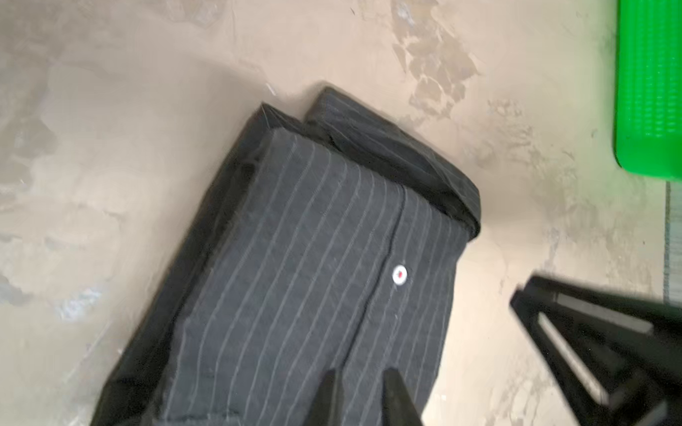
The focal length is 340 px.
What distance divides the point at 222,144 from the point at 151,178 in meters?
0.045

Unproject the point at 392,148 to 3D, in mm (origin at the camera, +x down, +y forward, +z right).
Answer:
(-44, 239, 37)

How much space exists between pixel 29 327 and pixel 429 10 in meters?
0.347

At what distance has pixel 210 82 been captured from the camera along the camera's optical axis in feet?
0.713

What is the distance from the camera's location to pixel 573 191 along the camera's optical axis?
39.6 centimetres

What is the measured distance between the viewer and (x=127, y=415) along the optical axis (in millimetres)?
187

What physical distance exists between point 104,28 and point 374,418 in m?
0.275

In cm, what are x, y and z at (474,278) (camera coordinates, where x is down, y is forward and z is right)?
(6.0, 32.5, 13.2)

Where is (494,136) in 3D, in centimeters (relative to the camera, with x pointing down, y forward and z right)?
(-7.5, 33.2, 15.8)

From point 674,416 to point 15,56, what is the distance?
1.107 ft

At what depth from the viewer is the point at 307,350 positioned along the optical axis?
0.663 feet

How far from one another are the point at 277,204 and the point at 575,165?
398 mm

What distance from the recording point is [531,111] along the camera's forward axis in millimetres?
356

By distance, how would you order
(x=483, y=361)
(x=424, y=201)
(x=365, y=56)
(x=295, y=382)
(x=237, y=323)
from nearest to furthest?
(x=237, y=323)
(x=295, y=382)
(x=424, y=201)
(x=365, y=56)
(x=483, y=361)

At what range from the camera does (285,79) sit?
0.238 meters

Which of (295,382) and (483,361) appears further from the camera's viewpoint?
(483,361)

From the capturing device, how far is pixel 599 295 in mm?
173

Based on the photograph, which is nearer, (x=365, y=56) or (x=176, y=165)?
(x=176, y=165)

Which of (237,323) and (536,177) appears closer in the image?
(237,323)

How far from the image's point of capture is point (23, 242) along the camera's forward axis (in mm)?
184

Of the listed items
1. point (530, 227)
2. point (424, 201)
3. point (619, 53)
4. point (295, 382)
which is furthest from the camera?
point (619, 53)

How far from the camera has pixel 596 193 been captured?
419 millimetres

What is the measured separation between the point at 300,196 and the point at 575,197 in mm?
381
